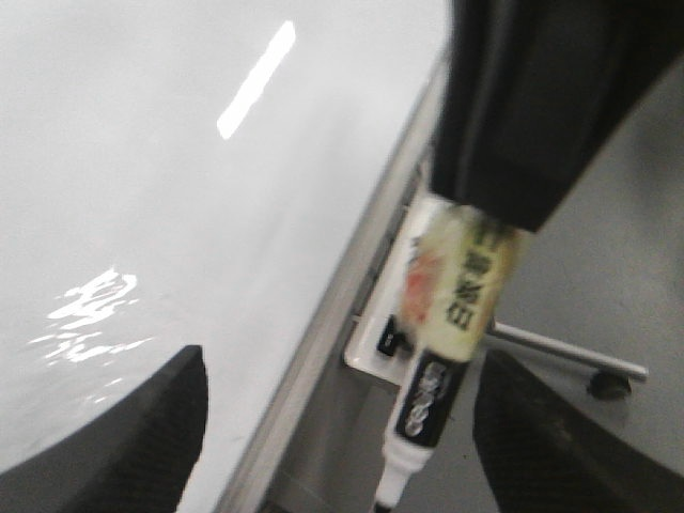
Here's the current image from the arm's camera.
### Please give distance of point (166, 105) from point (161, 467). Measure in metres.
Roughly 0.197 metres.

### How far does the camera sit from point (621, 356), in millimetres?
Approximately 1083 millimetres.

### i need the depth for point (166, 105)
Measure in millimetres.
Estimated at 255 millimetres.

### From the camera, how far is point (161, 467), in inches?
Depth: 3.8 inches.

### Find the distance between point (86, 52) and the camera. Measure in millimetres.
239 millimetres, roughly.

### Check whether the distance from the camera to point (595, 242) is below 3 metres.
Yes

